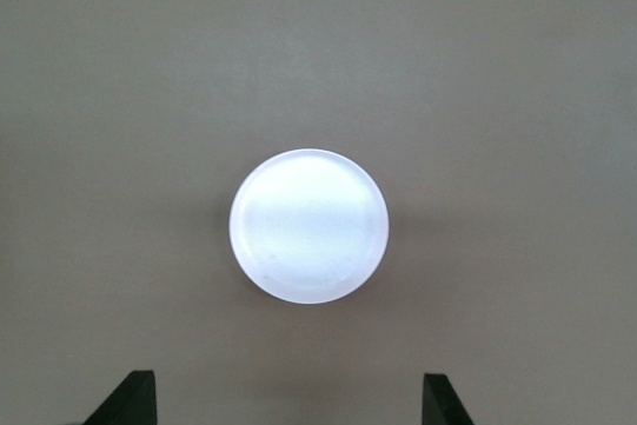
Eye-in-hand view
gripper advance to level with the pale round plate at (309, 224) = 38.8 centimeters
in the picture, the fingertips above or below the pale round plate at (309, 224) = below
